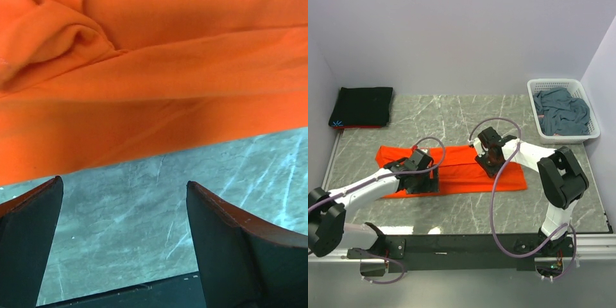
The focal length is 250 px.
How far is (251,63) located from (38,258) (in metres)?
0.174

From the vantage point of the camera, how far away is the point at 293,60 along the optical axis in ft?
0.612

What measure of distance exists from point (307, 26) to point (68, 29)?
158mm

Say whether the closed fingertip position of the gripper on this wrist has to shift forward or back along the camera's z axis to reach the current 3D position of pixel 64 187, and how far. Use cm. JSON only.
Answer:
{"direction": "forward", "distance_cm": 3.2}

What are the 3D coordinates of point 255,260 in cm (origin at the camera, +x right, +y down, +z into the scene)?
(2.6, 2.8, 6.8)

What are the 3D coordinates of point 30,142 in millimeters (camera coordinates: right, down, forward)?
(-78, -7, 154)

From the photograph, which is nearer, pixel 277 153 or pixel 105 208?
pixel 105 208

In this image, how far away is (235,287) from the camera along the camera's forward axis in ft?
0.263

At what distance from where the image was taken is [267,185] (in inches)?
9.51

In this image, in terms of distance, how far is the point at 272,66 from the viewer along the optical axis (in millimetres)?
183

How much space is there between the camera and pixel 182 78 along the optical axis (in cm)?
16.5

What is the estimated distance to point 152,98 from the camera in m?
0.165

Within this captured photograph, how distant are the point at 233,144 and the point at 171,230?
9.5 cm

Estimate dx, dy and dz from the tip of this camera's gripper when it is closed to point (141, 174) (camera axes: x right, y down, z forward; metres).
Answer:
(0.008, -0.003, 0.046)

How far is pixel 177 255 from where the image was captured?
252 mm

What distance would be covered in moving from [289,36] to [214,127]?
7.7 centimetres

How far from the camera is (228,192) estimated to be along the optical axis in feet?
0.759

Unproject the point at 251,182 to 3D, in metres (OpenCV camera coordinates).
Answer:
(0.088, 0.026, 0.234)

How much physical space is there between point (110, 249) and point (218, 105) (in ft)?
0.501

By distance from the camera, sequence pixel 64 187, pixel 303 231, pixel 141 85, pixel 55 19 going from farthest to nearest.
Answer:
1. pixel 303 231
2. pixel 64 187
3. pixel 141 85
4. pixel 55 19

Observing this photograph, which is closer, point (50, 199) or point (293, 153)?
point (50, 199)

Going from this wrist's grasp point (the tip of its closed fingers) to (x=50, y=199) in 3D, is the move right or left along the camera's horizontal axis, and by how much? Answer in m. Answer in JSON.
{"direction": "left", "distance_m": 0.035}

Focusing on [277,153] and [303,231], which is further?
[303,231]

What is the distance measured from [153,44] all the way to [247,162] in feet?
0.423

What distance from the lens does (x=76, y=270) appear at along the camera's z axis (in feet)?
0.730

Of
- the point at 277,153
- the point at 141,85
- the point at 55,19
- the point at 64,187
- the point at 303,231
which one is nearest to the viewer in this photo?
the point at 55,19

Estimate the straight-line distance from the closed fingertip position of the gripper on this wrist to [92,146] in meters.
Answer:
0.039
